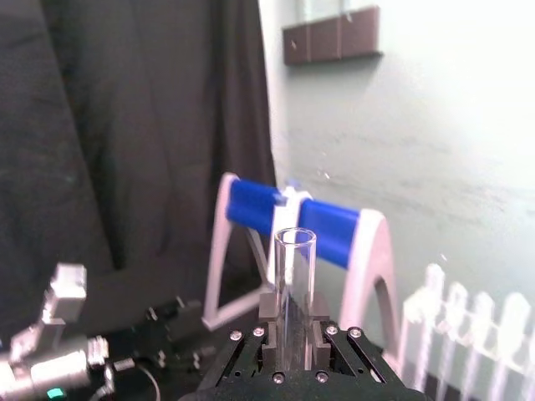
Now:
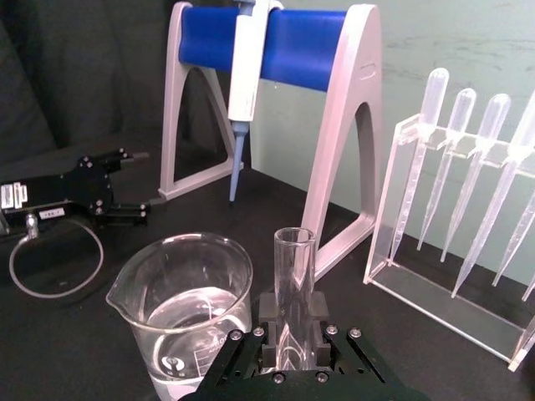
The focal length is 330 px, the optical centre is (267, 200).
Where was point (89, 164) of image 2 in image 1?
[155, 317]
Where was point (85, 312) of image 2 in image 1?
out of view
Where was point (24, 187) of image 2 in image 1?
[105, 341]
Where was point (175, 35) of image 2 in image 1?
[224, 199]
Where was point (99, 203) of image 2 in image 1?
[161, 354]
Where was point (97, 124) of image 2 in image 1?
[150, 246]
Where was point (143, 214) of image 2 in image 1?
[197, 365]
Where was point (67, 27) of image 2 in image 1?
[135, 175]
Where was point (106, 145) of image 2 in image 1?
[156, 267]
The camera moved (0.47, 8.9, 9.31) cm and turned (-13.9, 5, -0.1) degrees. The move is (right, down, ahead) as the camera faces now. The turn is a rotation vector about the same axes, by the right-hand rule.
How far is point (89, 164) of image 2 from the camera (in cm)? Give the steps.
Same point in image 1: (155, 317)
Lens distortion: small
Without the rotation = (155, 317) rotated by (13.9, -5, 0.1) degrees = (129, 235)
Disparity in y = 235 - 164 = 71 px
Pixels from centre = 235 - 200 = 35 px
Depth = (focal length * move down - pixels from centre * move ahead) / disparity = (330 * 8.9 - 35 * 9.31) / 71 = (2937 - 325.85) / 71 = 2611.15 / 71 = 36.8 cm
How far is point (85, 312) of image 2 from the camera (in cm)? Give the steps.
Same point in image 1: out of view, so can't triangulate
Estimated depth: about 35.4 cm
